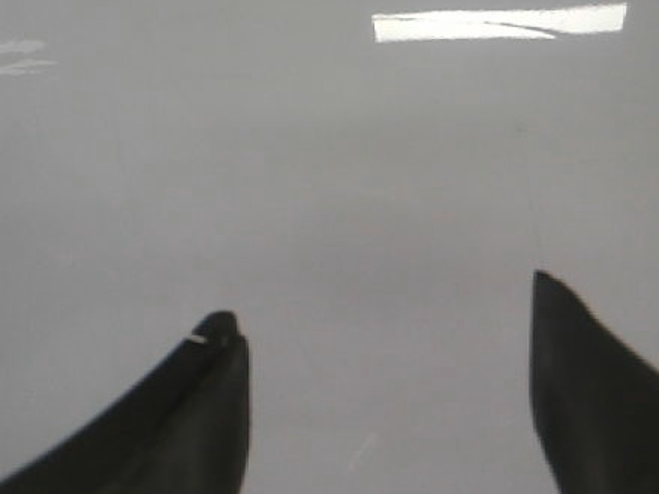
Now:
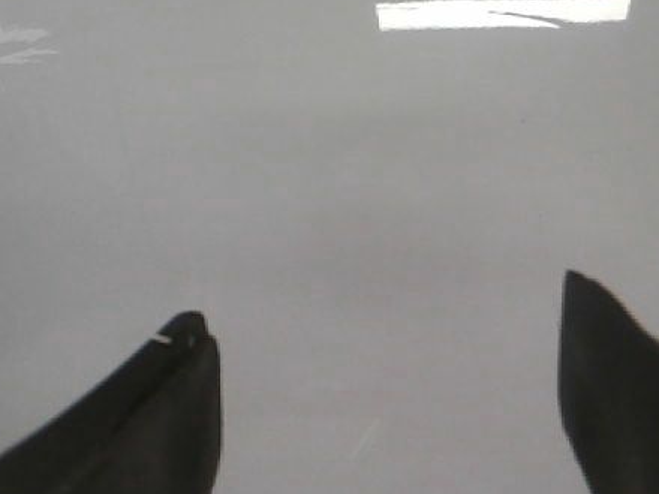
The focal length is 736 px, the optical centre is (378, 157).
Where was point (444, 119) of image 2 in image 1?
[440, 129]
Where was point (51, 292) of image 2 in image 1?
[47, 303]
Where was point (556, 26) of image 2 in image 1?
[552, 36]
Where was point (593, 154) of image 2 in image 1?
[590, 165]
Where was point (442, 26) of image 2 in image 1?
[438, 36]
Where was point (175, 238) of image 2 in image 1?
[172, 249]
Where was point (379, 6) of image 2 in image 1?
[375, 17]
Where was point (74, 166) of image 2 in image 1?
[70, 177]
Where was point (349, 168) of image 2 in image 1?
[346, 178]
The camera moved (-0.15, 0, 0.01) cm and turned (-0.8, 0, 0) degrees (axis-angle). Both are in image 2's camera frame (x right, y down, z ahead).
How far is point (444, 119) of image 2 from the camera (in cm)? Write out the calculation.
Same point in image 1: (440, 129)
Lens distortion: small
Corrected for the turn = (440, 129) rotated by (0.8, 0, 0) degrees = (440, 119)
Disparity in x = 440 − 444 = -4 px, too small to triangulate
Depth ≈ 38.2 cm
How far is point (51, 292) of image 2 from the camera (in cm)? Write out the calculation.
Same point in image 1: (47, 303)
Lens distortion: small
Corrected for the turn = (47, 303) rotated by (0.8, 0, 0) degrees = (48, 292)
Disparity in x = 48 − 51 = -3 px, too small to triangulate
Depth ≈ 41.4 cm
